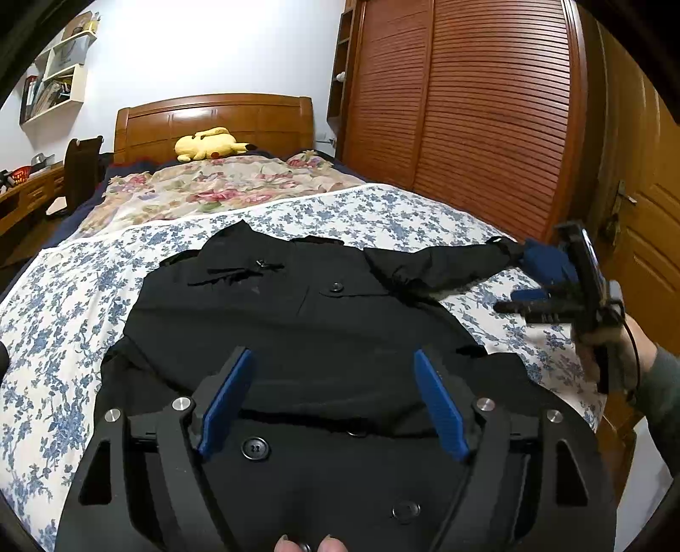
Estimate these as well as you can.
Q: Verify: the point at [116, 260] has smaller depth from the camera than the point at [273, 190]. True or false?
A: true
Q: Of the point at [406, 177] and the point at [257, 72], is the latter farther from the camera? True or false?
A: true
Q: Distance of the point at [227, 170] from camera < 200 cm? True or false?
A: true
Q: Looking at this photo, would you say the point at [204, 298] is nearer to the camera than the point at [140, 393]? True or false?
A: false
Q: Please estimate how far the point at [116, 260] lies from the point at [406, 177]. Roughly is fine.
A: approx. 113 cm
